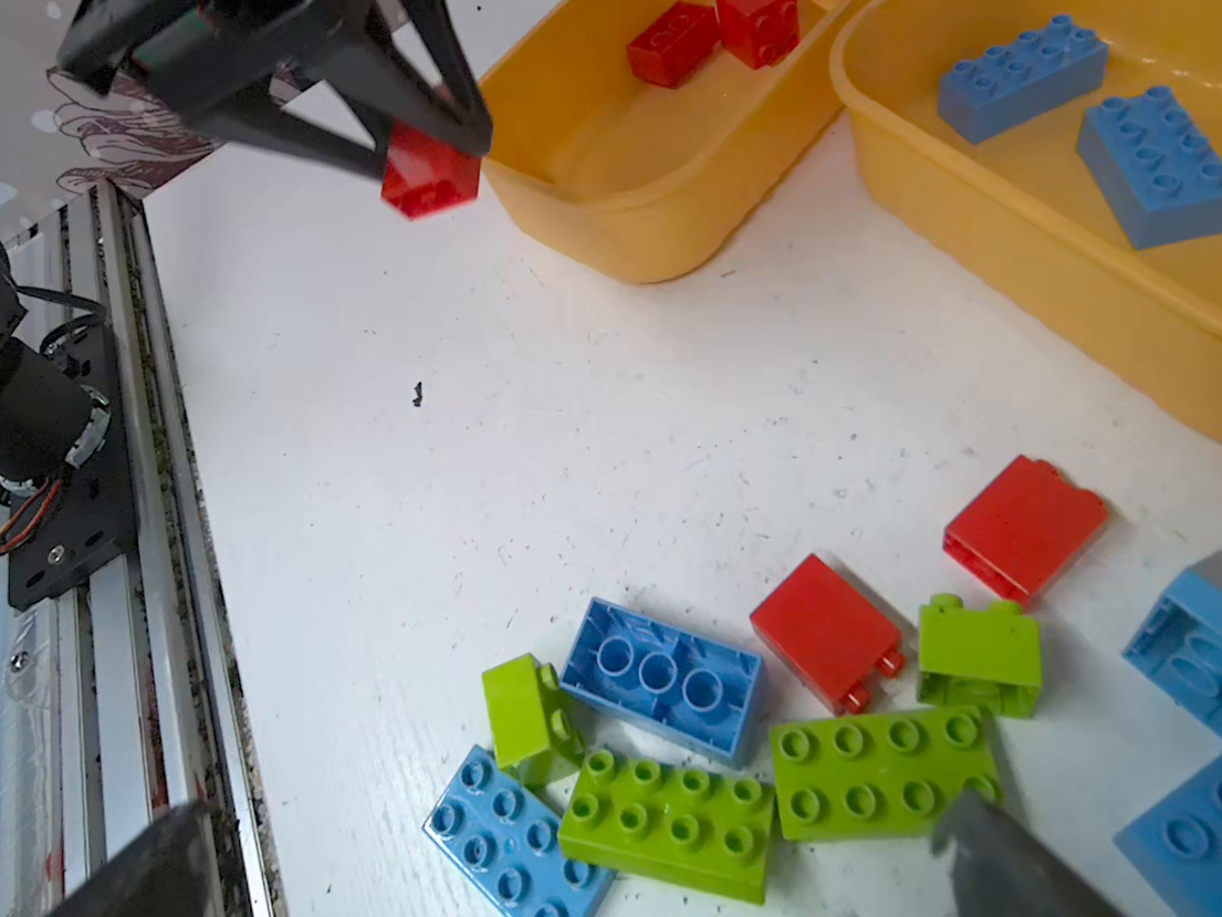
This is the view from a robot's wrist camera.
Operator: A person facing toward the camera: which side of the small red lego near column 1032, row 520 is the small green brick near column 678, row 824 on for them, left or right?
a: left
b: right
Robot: b
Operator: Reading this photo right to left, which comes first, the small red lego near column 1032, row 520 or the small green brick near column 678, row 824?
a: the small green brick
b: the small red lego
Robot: b
